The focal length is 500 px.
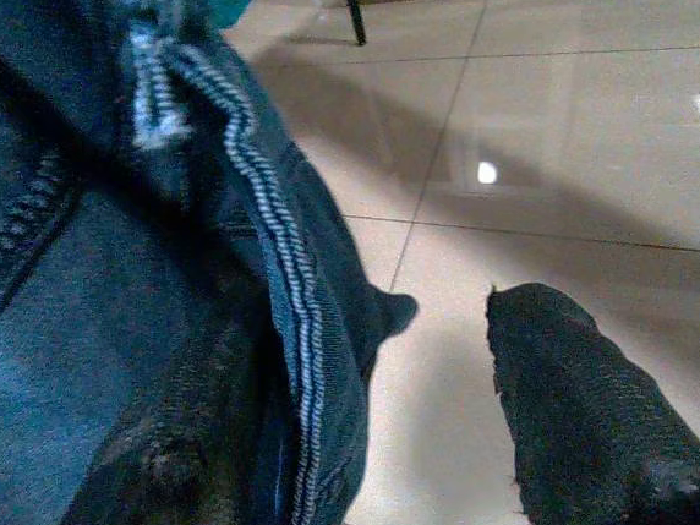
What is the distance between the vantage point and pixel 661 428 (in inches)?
2.28

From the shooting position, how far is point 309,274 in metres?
0.08

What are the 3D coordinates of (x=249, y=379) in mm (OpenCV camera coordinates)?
(-15, 17, 71)

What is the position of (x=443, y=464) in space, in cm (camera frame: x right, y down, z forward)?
(13.4, 29.0, 70.4)

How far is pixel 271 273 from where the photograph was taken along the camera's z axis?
0.08 meters

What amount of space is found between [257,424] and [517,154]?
3.121ft

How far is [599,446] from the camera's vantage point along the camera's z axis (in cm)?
6.1

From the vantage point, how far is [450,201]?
92.2 centimetres

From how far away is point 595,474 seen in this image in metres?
0.06

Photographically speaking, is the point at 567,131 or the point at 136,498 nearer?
the point at 136,498

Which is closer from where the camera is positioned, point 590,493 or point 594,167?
point 590,493

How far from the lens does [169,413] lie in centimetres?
6.0

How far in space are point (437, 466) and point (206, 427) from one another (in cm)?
71.4

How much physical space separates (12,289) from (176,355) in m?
0.04

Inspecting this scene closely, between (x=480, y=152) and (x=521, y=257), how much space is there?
235mm

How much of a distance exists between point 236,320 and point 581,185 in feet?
3.06

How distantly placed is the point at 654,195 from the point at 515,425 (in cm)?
93.5

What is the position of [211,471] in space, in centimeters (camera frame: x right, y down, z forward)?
(-1.7, 2.6, 6.1)

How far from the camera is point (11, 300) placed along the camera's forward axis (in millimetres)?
89

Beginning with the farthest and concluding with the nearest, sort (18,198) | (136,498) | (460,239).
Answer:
(460,239)
(18,198)
(136,498)

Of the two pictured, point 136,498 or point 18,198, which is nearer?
point 136,498

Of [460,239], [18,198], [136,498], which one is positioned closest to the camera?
[136,498]

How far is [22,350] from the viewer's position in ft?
0.30
